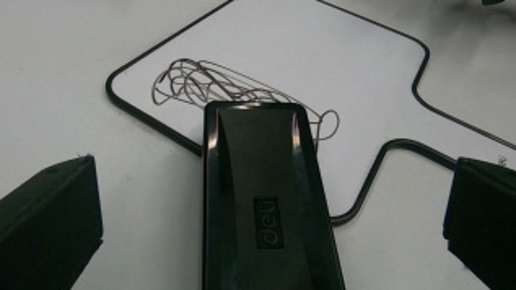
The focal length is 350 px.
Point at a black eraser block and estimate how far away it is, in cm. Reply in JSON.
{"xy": [272, 282], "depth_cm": 11.8}
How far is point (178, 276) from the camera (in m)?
0.146
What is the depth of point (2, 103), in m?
0.196
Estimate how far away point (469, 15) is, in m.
0.342
